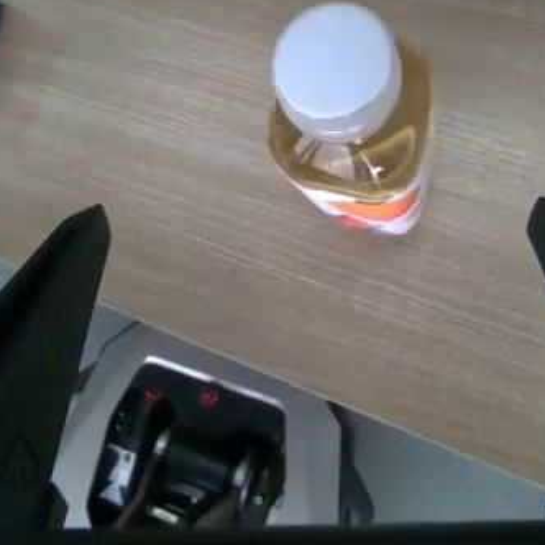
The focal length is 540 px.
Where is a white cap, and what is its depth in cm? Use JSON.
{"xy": [335, 59], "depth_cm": 17.1}
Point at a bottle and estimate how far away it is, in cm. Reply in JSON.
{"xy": [350, 125], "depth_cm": 17.6}
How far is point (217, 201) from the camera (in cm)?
35.2
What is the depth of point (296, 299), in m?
0.335
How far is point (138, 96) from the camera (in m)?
0.375
